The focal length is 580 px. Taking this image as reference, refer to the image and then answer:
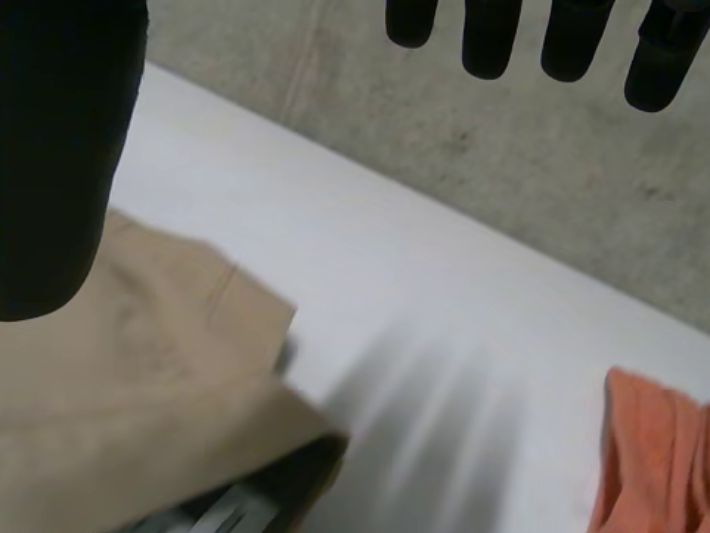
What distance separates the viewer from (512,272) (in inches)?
21.16

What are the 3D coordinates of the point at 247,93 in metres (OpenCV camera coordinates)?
(-0.130, -0.209, 0.712)

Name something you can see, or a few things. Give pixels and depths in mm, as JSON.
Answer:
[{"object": "orange ribbed cloth", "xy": [672, 507], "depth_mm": 268}]

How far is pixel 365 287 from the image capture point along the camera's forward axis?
40.1cm

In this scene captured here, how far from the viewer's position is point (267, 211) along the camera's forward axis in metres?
0.461

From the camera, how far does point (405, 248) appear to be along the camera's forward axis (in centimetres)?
49.5

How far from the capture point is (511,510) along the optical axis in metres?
0.254

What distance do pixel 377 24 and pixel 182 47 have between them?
25.8 cm

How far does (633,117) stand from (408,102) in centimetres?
23.4

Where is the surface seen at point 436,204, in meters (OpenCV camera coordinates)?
(0.091, -0.069, 0.649)

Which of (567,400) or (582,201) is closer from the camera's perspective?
(567,400)

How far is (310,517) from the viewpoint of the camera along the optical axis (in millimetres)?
223

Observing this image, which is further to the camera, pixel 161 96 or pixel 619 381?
pixel 161 96

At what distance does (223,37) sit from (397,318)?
0.487 meters

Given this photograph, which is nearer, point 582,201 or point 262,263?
point 262,263

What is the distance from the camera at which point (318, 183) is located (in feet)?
1.854

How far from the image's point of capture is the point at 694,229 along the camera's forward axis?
56.6cm

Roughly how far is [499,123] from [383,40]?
6.15 inches
